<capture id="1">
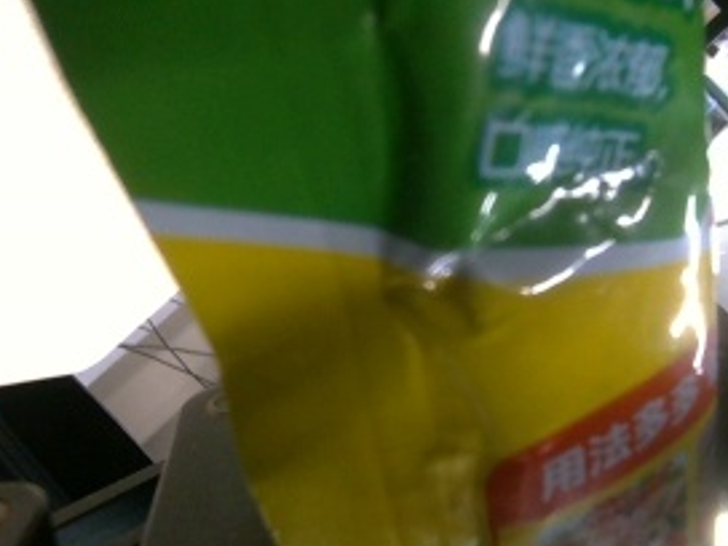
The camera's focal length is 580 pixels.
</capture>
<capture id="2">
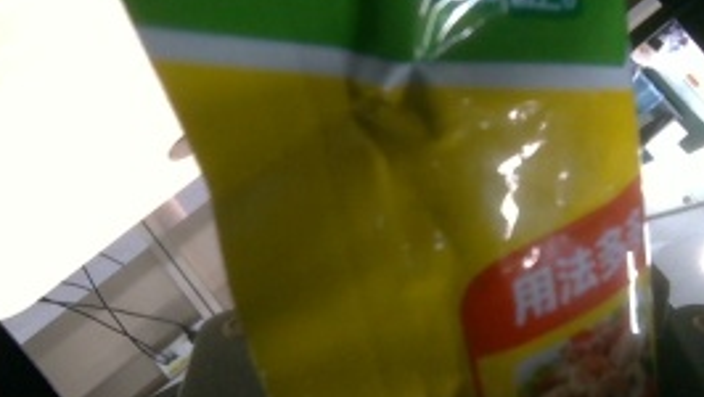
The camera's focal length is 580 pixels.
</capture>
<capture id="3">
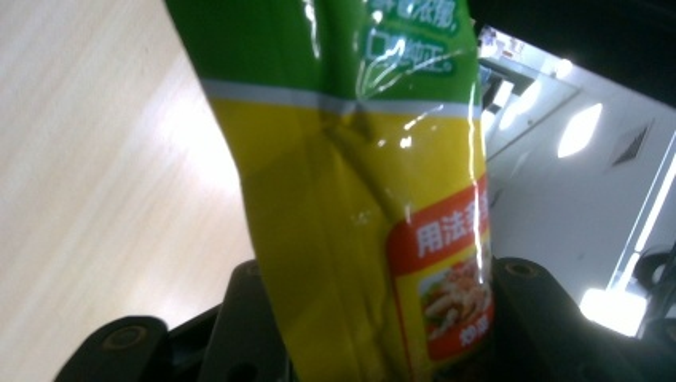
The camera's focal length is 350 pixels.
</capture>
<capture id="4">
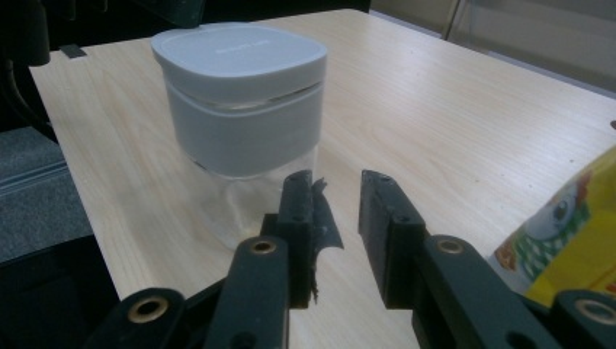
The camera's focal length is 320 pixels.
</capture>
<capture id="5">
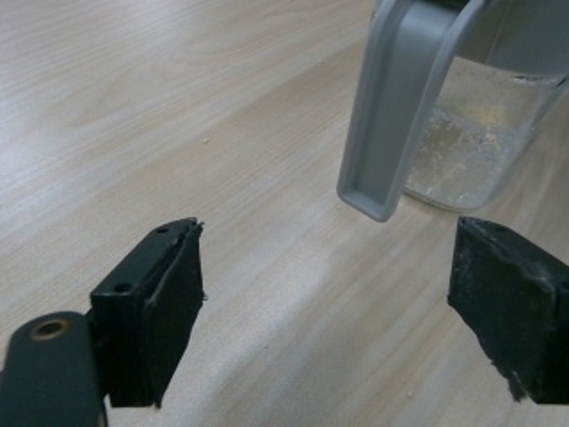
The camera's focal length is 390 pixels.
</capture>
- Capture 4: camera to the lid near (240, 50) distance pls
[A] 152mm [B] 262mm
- A
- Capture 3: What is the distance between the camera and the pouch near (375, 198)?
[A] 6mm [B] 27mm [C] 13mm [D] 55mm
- D
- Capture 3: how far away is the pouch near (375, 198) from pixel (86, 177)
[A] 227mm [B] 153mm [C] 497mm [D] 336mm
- A
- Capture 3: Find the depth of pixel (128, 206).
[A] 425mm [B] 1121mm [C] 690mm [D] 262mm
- D
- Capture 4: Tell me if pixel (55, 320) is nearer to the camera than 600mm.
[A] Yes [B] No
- A
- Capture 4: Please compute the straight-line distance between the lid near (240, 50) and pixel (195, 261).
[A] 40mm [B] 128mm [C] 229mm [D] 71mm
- B
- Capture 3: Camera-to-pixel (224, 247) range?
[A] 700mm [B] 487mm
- B
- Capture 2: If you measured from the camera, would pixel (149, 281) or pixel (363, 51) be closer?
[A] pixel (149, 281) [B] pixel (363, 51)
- B
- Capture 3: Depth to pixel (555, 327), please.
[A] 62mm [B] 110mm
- A
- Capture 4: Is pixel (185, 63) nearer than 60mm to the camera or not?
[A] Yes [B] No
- B
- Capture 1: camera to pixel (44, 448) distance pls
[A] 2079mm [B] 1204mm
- B
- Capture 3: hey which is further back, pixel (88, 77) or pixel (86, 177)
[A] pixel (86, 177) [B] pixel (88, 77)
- A
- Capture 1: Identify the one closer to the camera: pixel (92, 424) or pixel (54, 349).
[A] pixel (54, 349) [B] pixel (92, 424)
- A
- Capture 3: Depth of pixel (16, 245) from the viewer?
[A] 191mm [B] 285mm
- A
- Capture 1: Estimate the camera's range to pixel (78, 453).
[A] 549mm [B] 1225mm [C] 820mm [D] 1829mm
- B
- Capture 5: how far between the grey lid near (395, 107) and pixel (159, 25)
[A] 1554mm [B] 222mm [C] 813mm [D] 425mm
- B
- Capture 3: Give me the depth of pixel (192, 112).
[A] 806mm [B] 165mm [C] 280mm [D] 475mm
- C
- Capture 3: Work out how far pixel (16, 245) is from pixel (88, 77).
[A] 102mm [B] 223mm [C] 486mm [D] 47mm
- A
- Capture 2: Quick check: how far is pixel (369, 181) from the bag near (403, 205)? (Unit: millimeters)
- 4mm.
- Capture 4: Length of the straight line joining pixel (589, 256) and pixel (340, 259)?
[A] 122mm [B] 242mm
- A
